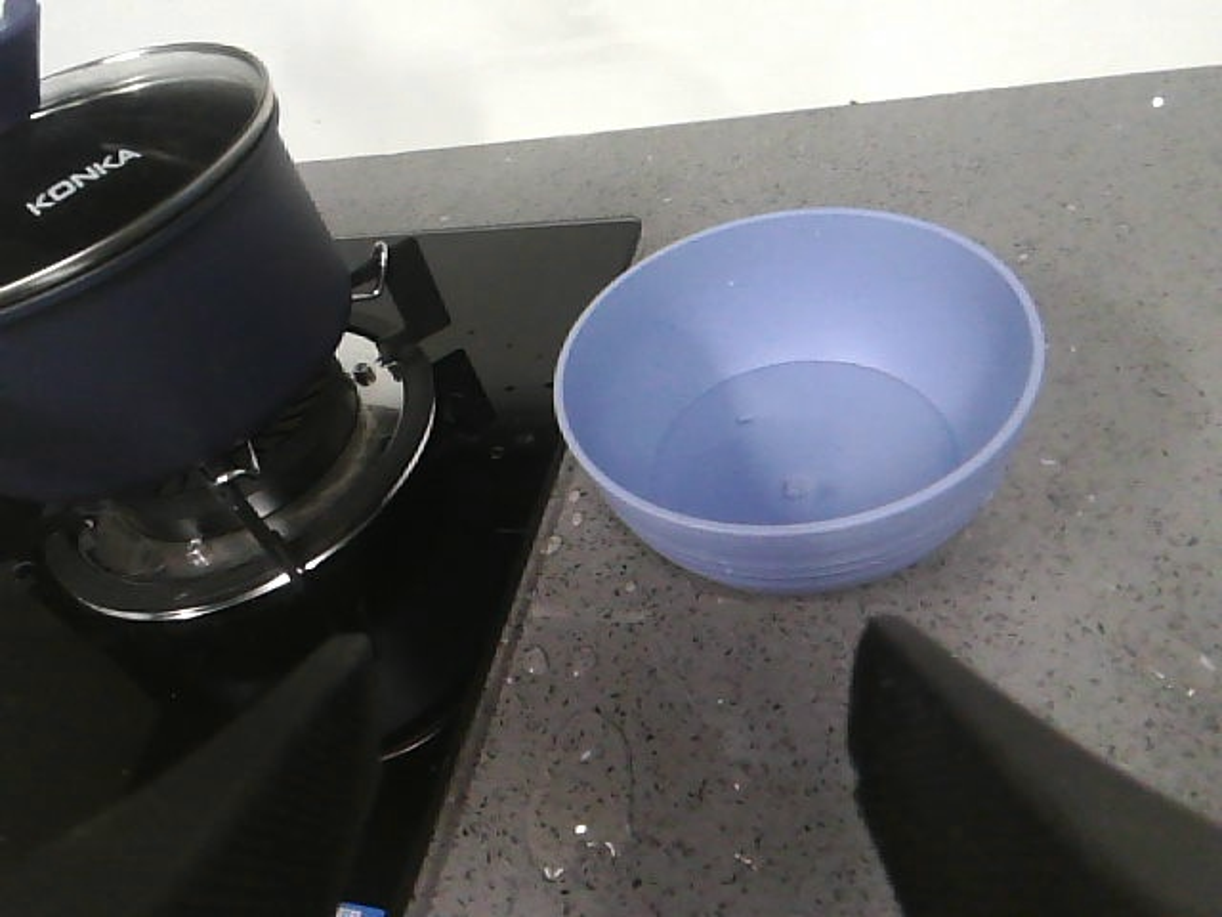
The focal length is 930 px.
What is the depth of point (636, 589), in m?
0.330
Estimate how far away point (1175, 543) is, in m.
0.295
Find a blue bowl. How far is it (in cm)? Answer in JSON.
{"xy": [795, 396], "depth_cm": 35.7}
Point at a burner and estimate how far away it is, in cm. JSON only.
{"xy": [252, 549], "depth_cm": 36.4}
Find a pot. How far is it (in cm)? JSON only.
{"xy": [176, 276], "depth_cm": 28.4}
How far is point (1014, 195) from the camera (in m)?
0.436
